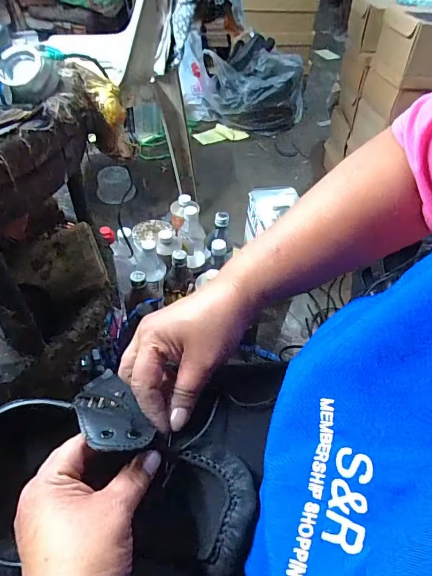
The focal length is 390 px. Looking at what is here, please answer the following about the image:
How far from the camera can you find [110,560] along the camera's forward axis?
20.9cm

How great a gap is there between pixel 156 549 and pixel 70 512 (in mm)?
105

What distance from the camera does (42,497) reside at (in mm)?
226

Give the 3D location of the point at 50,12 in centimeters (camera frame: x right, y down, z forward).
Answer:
(-59.7, -99.6, 142.5)

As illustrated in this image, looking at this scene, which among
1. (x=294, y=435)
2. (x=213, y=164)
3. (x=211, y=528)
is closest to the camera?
(x=294, y=435)

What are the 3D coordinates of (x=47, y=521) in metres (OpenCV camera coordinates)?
(-0.092, 0.127, 0.215)

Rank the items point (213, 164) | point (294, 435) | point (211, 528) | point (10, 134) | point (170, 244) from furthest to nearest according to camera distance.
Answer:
point (213, 164) → point (170, 244) → point (10, 134) → point (211, 528) → point (294, 435)

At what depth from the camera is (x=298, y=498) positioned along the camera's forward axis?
0.18m

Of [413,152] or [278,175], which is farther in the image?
[278,175]

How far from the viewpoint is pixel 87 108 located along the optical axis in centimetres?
44.3

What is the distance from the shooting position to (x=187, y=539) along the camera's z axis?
284 mm

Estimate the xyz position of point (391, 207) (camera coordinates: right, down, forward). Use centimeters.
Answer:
(13.1, -6.1, 29.5)

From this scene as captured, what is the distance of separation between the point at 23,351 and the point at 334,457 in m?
0.40

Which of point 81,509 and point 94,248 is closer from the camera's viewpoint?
point 81,509

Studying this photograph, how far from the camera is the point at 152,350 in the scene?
11.42 inches

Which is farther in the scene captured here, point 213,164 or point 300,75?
point 300,75

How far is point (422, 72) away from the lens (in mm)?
885

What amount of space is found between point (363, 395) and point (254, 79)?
1513 millimetres

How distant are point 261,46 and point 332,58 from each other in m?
0.86

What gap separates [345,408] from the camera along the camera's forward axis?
0.19 m

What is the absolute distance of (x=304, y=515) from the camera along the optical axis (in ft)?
0.56

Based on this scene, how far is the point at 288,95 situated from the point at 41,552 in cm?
158.4

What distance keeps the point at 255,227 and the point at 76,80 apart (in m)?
0.49
